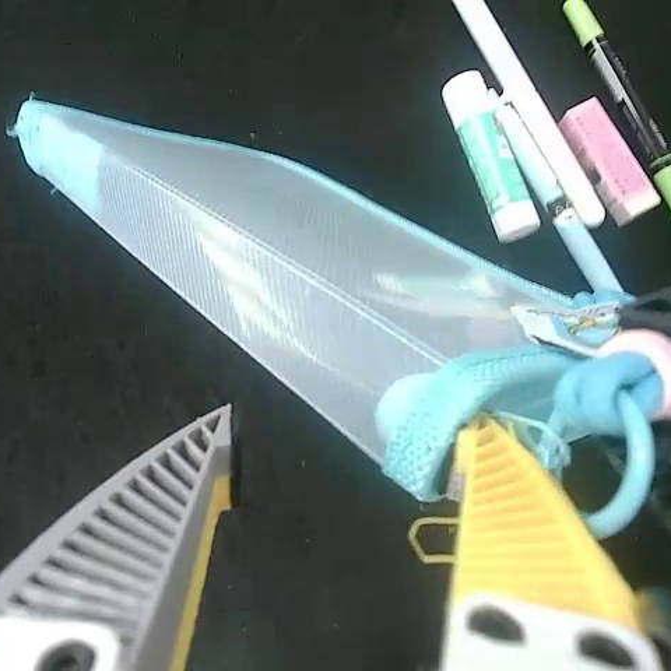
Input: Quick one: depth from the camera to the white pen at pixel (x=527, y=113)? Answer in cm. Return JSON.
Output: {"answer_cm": 27.1}
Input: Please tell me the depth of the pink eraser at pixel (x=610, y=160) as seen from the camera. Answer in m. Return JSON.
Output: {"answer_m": 0.262}
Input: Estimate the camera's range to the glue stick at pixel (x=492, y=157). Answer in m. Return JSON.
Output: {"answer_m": 0.262}
